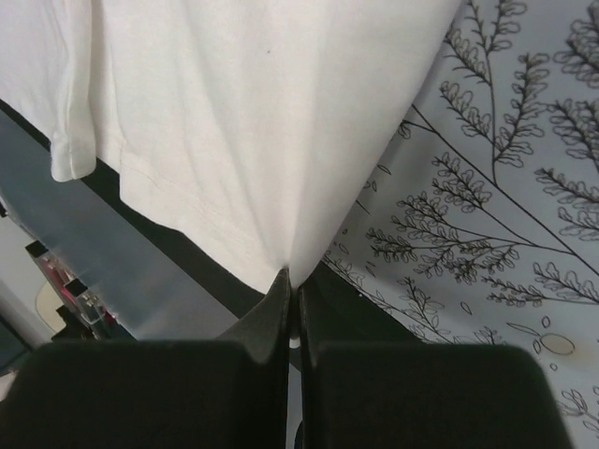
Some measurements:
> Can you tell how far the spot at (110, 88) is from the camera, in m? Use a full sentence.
The depth at the spot at (110, 88) is 0.164m.
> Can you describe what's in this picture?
A dark gripper is pinching a piece of plain white fabric above a pale surface printed with dark leafy branches.
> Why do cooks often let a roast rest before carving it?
Resting helps the meat hold on to its juices when it is cut.
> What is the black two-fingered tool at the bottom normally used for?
Gripping and picking things up.
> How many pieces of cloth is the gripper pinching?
Just one.
